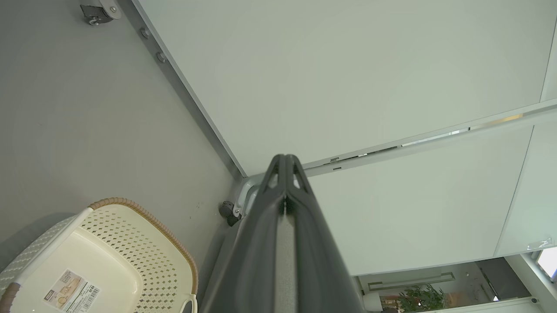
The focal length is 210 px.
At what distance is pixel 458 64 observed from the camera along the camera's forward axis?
2.086 ft

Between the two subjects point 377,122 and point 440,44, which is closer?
point 440,44

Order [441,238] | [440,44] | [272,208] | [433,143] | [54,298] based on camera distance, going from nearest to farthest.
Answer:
[272,208] < [54,298] < [440,44] < [433,143] < [441,238]

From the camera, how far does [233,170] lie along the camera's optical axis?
1.03 metres

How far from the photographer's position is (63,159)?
0.42 m

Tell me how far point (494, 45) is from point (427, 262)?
123.2 centimetres

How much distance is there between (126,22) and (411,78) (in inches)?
36.47

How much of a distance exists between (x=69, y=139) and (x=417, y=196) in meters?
1.23

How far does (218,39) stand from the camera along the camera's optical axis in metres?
0.66

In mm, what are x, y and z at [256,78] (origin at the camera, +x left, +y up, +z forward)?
(76, 243, 720)

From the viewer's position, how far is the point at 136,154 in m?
0.58

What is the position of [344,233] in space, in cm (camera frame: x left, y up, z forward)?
(-36.4, -46.1, 116.9)

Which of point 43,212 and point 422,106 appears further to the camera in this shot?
point 422,106

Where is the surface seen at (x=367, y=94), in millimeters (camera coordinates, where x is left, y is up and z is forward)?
(-299, 190, 721)

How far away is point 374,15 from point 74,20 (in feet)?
2.58

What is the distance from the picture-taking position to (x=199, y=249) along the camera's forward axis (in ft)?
2.29

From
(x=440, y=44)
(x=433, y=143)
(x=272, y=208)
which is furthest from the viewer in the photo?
(x=433, y=143)

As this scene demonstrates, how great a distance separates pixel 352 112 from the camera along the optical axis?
0.76 meters

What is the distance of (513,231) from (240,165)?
4.804 feet

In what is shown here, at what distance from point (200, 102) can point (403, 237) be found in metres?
1.22

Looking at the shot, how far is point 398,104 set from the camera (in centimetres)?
73.2

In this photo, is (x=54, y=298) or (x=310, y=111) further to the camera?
(x=310, y=111)

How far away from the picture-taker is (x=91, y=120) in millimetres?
490
